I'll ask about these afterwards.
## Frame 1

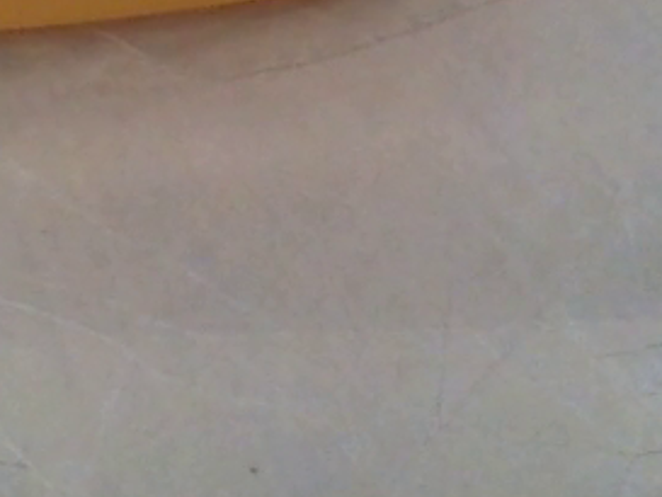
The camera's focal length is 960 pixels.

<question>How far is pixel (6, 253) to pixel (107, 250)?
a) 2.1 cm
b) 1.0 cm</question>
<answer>a) 2.1 cm</answer>
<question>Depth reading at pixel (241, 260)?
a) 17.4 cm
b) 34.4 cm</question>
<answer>a) 17.4 cm</answer>
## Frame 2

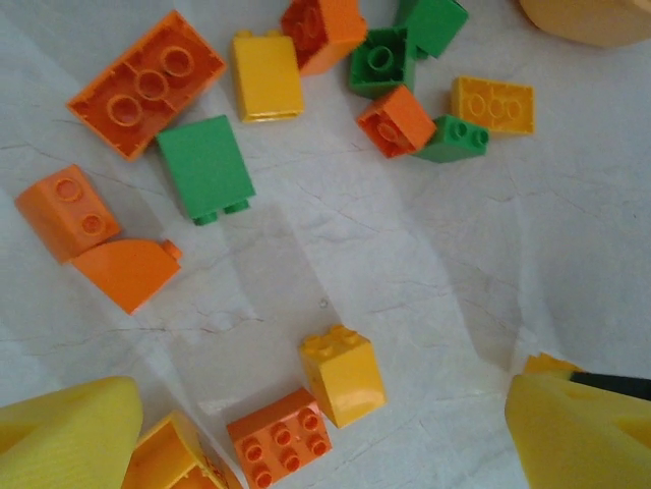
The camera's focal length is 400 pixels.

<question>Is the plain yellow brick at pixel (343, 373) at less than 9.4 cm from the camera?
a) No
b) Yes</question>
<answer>a) No</answer>
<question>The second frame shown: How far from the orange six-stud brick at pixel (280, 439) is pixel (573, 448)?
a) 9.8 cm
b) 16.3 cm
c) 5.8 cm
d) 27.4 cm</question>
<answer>b) 16.3 cm</answer>
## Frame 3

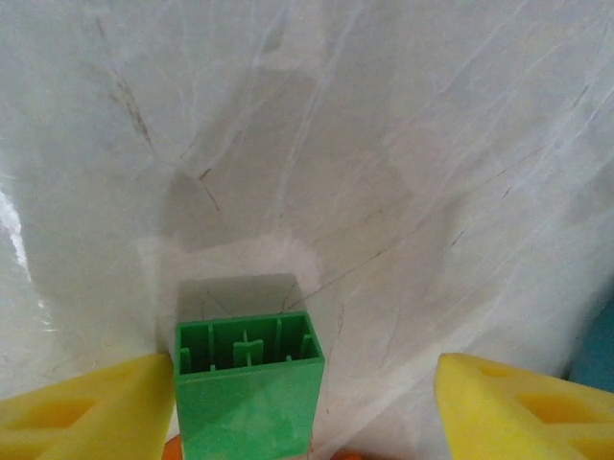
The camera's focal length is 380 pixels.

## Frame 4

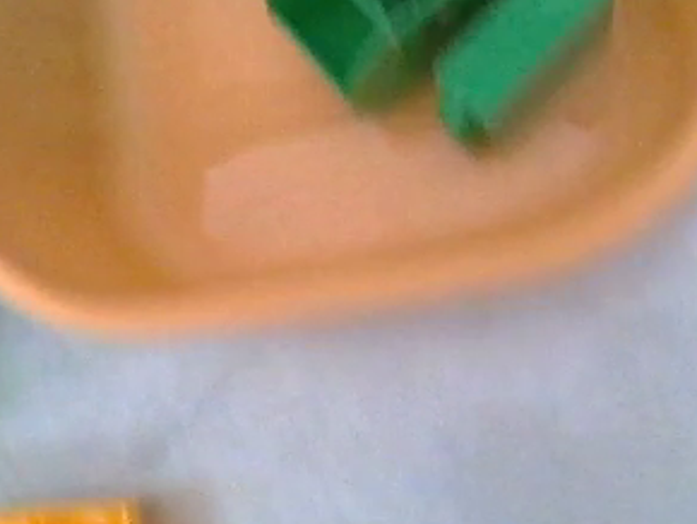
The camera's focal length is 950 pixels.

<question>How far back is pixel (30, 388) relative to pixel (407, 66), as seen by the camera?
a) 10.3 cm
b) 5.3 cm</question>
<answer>b) 5.3 cm</answer>
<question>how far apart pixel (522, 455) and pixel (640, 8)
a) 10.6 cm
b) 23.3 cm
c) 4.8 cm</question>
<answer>a) 10.6 cm</answer>
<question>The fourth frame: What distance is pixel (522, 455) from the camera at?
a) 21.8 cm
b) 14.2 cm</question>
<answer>a) 21.8 cm</answer>
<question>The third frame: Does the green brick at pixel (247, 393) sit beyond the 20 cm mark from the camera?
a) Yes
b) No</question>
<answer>b) No</answer>
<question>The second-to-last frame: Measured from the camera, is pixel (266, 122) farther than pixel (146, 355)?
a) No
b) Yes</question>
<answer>a) No</answer>
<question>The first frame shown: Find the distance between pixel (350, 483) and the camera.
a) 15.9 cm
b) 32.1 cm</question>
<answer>a) 15.9 cm</answer>
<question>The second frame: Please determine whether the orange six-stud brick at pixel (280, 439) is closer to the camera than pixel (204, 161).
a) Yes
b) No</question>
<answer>b) No</answer>
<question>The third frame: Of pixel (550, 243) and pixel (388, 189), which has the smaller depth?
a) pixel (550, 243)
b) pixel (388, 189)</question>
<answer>b) pixel (388, 189)</answer>
